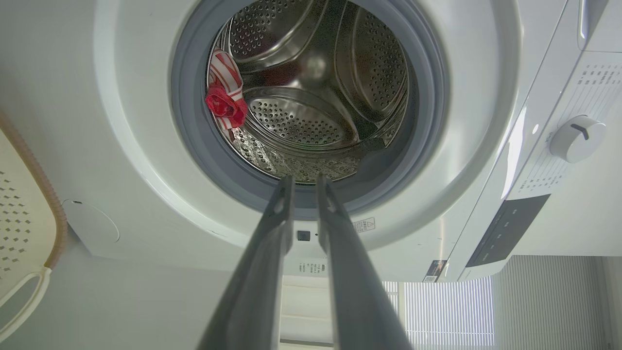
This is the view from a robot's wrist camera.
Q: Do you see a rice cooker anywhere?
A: No.
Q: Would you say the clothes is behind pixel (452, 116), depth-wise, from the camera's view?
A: Yes.
